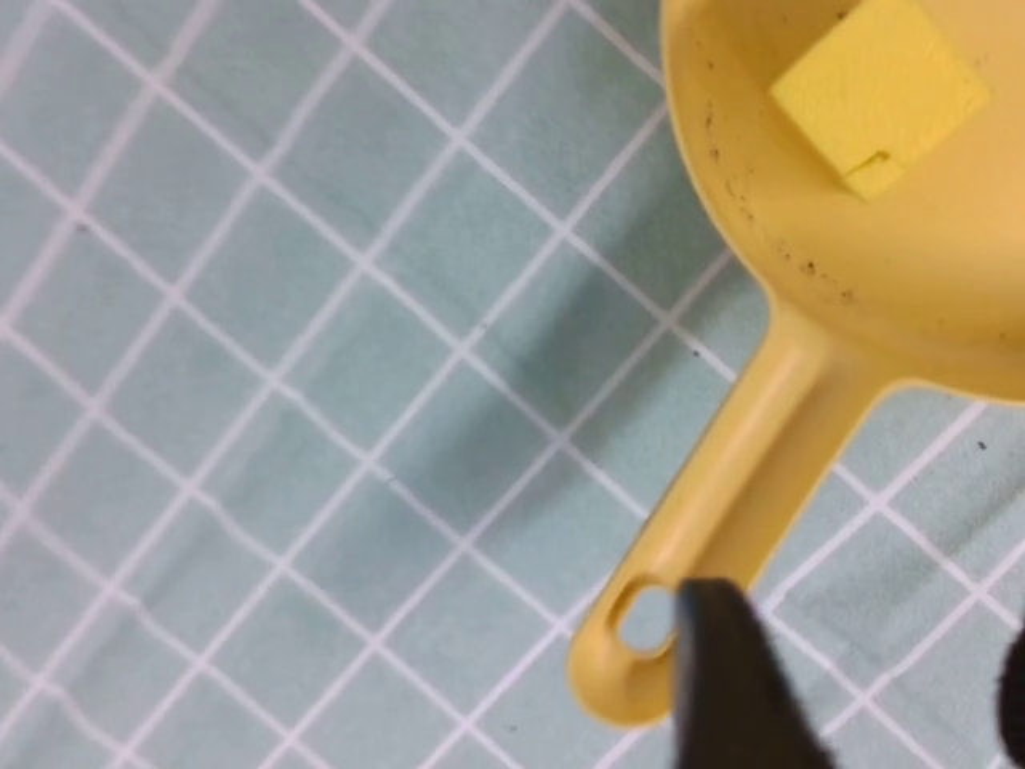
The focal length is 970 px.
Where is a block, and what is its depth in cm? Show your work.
Pixel: (878, 88)
Edges: (830, 33), (931, 150)
Size in pixels = √((931 - 830)² + (150 - 33)²) = 155 px
True size ≈ 4.2 cm
Depth = focal length × true size / size in pixels = 970 × 4.2 / 155 = 26.3 cm
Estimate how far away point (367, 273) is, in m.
0.322
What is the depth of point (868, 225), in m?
0.275
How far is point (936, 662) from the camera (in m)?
0.310
